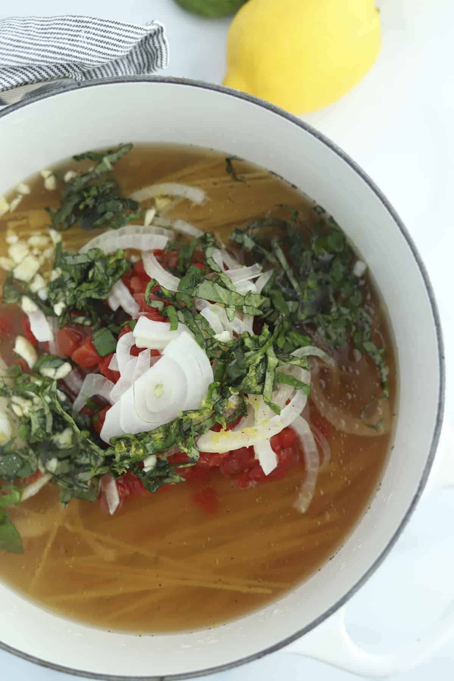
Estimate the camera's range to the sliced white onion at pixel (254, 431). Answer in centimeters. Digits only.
45.8

